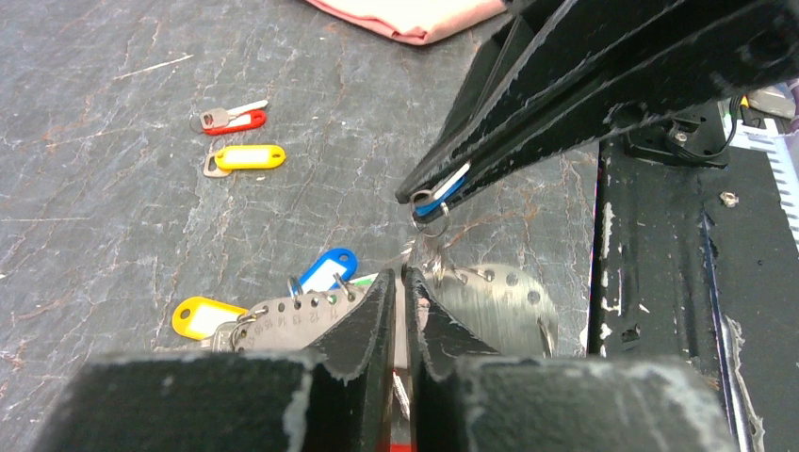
Along the gripper's pointing direction, the yellow key at pixel 256,155 lies ahead of the fingertips by 14 cm.
In this image, the yellow key at pixel 256,155 sits on the gripper's left.
